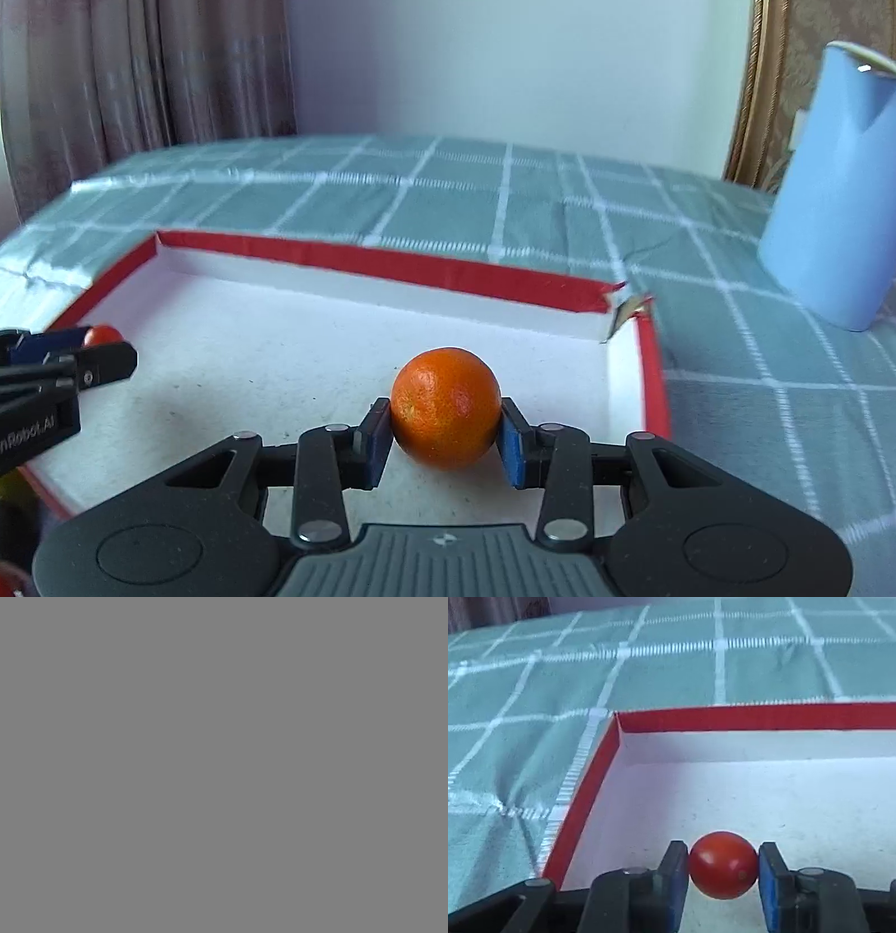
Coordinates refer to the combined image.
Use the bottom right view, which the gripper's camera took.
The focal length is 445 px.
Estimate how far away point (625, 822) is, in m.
0.219
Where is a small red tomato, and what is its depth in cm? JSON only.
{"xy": [722, 866], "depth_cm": 13.2}
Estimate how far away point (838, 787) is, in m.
0.234
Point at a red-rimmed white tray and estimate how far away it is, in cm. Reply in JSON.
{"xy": [845, 715], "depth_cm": 24.6}
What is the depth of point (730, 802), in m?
0.229
